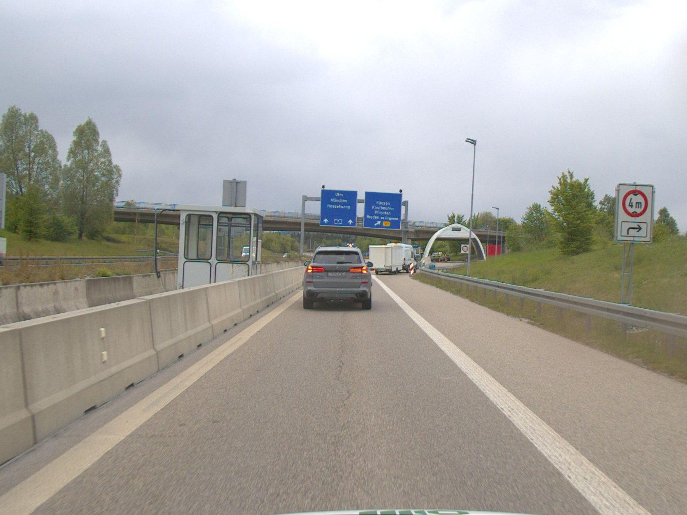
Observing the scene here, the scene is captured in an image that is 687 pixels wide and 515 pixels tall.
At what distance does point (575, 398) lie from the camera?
754 cm

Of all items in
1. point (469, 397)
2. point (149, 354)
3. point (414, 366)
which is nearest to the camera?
point (469, 397)

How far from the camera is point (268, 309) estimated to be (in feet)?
64.3

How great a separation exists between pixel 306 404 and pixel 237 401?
72 cm

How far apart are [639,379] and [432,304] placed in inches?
535

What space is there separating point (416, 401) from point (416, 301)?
53.7 feet

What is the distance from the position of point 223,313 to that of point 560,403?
26.6 feet

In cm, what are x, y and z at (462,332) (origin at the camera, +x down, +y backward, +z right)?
(147, -1408, 243)

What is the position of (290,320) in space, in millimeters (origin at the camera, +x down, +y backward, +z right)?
(1409, -16255, -1235)

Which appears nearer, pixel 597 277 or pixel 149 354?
pixel 149 354

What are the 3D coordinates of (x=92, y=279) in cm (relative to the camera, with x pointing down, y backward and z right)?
(53, -1831, -648)

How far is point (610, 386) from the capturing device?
8.16m

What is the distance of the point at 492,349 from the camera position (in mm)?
11449

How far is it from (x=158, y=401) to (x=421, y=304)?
52.0 ft

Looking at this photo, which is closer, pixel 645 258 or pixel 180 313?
pixel 180 313

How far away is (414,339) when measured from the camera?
12838 mm

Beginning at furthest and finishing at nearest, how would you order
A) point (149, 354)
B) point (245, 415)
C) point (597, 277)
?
point (597, 277), point (149, 354), point (245, 415)

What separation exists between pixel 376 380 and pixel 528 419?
240 cm

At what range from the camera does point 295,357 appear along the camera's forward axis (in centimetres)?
1054

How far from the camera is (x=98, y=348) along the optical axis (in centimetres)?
714

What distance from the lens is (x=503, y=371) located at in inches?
368

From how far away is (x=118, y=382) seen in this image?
749 cm

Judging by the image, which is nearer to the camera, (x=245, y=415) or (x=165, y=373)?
(x=245, y=415)
